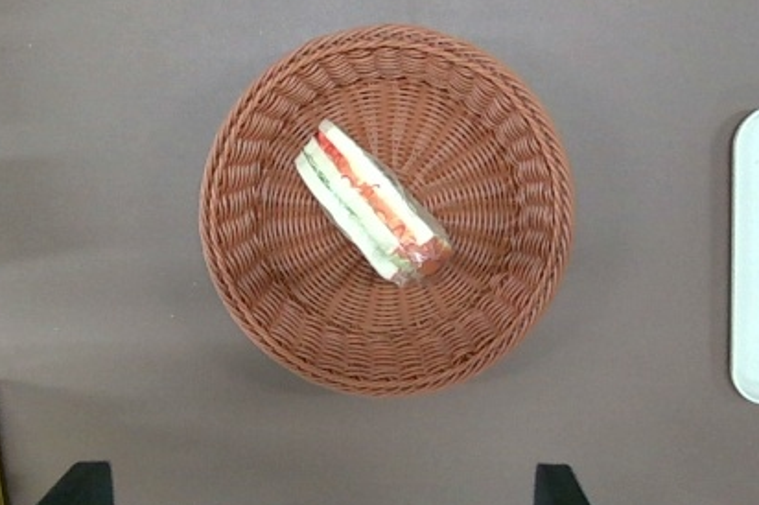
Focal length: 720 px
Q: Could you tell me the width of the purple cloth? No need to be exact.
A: The camera can't see the purple cloth from here.
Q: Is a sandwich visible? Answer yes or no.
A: yes
